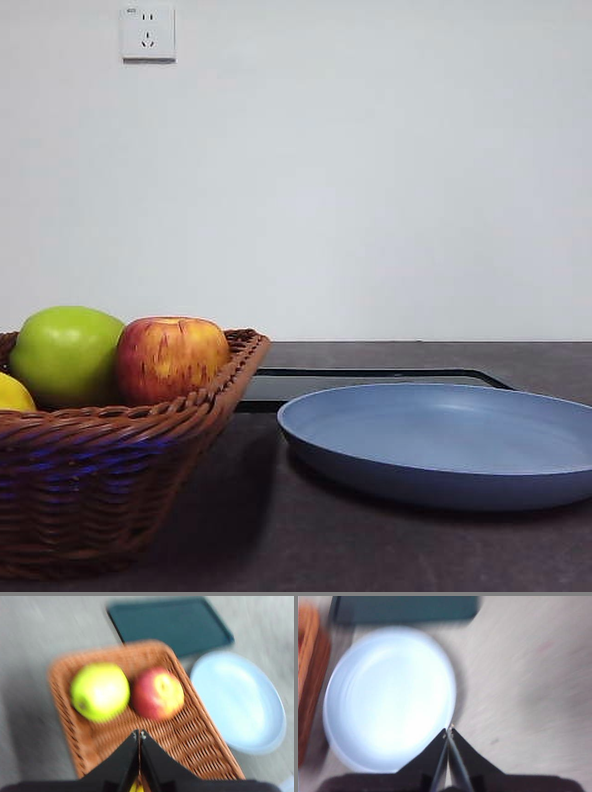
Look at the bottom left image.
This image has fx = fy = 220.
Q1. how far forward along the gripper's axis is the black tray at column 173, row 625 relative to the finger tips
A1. Approx. 398 millimetres.

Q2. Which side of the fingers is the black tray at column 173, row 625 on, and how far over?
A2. Right 71 millimetres.

